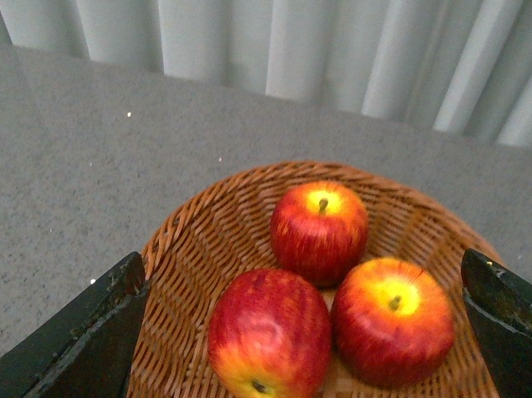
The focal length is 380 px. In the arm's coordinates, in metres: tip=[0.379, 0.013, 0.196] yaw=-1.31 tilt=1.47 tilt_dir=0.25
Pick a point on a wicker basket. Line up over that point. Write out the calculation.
Wicker basket: pixel (212, 239)
Where the gripper would land: below the image
Gap right in the image ≈ -0.036 m
Gap up in the image ≈ 0.138 m
Image right, in the arm's axes = (cos(yaw), sin(yaw)) = (cos(-1.31), sin(-1.31)) = (0.258, -0.966)
Image up, in the arm's axes = (-sin(yaw), cos(yaw)) = (0.966, 0.258)
Move = gap right * image right + gap up * image up = -0.036 * (0.258, -0.966) + 0.138 * (0.966, 0.258) = (0.124, 0.070) m
Target = tip + move = (0.379, 0.013) + (0.124, 0.070) = (0.503, 0.083) m
Distance to move = sqrt(0.124^2 + 0.070^2) = 0.142 m
Lined up already (within 0.02 m)? 0.142 >= 0.02, so no
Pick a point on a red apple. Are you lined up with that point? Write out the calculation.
Red apple: pixel (269, 336)
Where the gripper would land: below the image
Gap right in the image ≈ 0.002 m
Gap up in the image ≈ 0.032 m
Image right, in the arm's axes = (cos(yaw), sin(yaw)) = (cos(-1.31), sin(-1.31)) = (0.258, -0.966)
Image up, in the arm's axes = (-sin(yaw), cos(yaw)) = (0.966, 0.258)
Move = gap right * image right + gap up * image up = 0.002 * (0.258, -0.966) + 0.032 * (0.966, 0.258) = (0.031, 0.006) m
Target = tip + move = (0.379, 0.013) + (0.031, 0.006) = (0.410, 0.019) m
Distance to move = sqrt(0.031^2 + 0.006^2) = 0.032 m
Lined up (within 0.02 m)? 0.032 >= 0.02, so no
